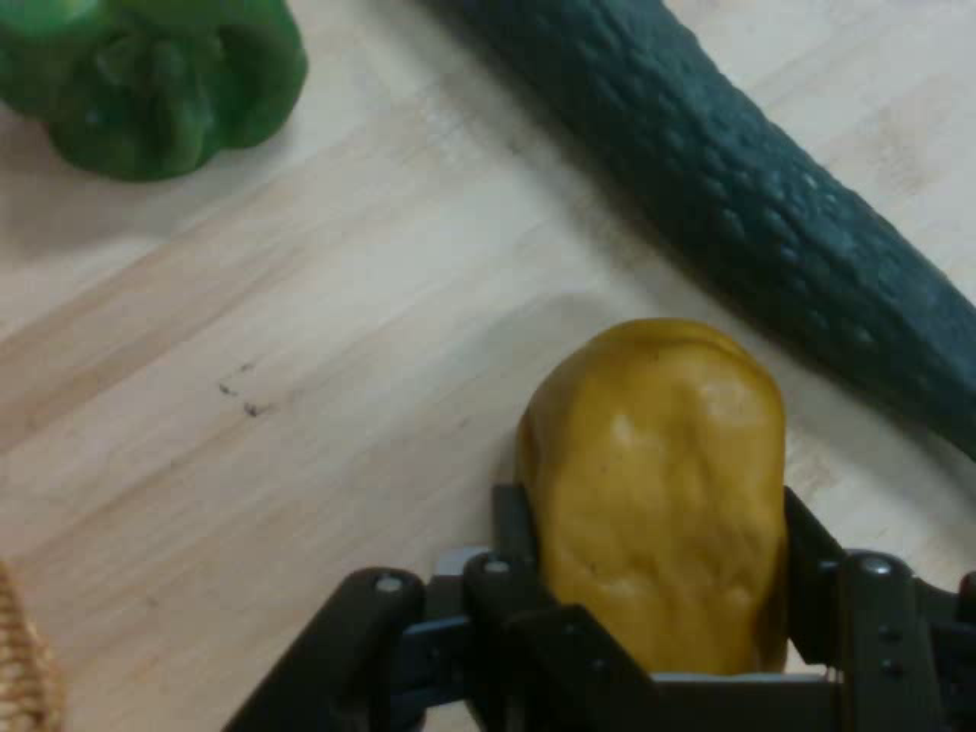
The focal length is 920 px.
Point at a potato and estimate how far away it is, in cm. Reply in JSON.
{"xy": [659, 496], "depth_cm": 16.1}
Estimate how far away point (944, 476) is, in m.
0.231
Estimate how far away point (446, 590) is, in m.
0.140
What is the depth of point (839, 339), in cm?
21.1
